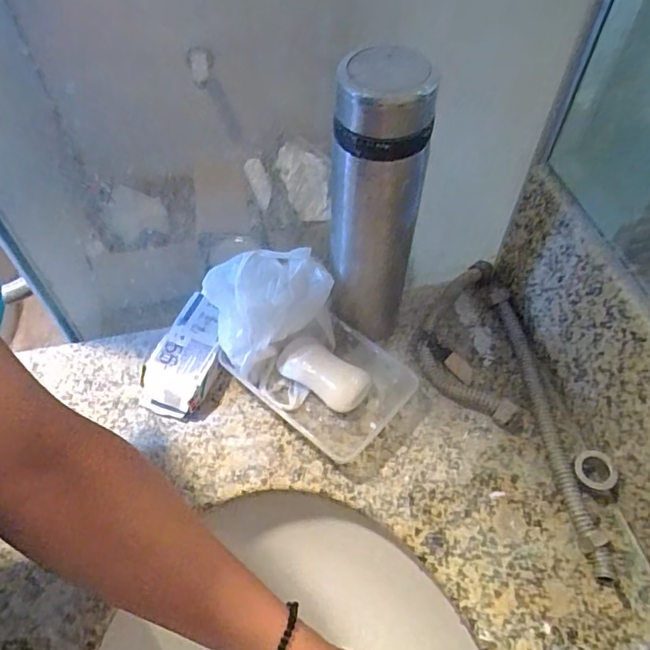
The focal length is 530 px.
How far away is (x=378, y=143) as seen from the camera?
36.1cm

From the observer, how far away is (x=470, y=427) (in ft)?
1.662

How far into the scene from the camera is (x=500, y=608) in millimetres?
418

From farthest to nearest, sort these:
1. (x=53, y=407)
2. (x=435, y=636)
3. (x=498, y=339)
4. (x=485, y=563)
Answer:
(x=498, y=339)
(x=435, y=636)
(x=485, y=563)
(x=53, y=407)

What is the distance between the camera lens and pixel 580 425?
0.497m

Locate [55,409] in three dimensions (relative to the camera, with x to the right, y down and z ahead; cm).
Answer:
(-18.0, 5.6, 34.6)

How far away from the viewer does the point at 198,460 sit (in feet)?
1.601

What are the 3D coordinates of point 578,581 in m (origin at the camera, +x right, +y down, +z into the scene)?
(0.202, 0.205, 0.428)

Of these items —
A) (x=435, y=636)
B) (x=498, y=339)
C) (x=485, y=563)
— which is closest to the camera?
(x=485, y=563)

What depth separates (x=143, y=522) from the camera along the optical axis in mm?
354

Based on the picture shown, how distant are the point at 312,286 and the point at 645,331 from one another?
0.269m

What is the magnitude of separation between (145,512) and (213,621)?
8.8 centimetres

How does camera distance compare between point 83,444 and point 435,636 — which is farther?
point 435,636

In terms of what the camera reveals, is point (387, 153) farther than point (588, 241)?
No

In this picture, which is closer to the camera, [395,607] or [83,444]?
[83,444]

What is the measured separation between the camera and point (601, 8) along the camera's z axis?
40.3 centimetres

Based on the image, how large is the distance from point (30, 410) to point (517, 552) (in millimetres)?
387

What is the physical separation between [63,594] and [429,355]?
38.8 cm

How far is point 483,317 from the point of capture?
584 mm

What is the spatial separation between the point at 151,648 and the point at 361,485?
0.787 feet

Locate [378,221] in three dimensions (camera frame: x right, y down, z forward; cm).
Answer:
(4.3, -8.3, 42.7)

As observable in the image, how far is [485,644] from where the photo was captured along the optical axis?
0.406 metres

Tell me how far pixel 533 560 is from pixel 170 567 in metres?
0.289
